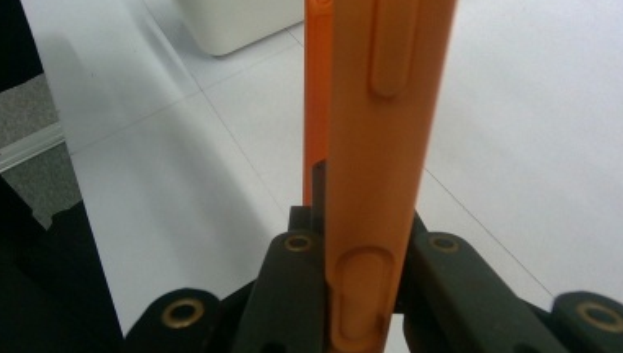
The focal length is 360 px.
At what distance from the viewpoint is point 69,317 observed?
23.5 cm

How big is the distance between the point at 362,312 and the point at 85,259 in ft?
0.955

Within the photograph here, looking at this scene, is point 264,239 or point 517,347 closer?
point 517,347

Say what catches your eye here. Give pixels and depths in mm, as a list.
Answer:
- case (386, 97): 48 mm

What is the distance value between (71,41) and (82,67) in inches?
1.70

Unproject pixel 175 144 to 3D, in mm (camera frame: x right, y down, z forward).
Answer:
(-98, -23, 258)

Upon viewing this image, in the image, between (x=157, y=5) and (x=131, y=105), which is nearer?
(x=131, y=105)

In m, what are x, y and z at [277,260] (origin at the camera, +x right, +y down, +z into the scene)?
(-0.007, 0.017, 0.073)

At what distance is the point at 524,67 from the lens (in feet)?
0.878

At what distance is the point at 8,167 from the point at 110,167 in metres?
1.076

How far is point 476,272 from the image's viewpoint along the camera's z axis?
0.067m

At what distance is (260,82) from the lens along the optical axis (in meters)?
0.282

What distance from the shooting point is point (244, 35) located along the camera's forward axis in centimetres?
28.9

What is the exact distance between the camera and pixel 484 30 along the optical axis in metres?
0.292

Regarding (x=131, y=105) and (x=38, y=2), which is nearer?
(x=131, y=105)

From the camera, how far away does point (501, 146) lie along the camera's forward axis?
233 mm

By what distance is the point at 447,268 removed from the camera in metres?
0.068

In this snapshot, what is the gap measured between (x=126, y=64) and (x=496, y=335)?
1.112 ft
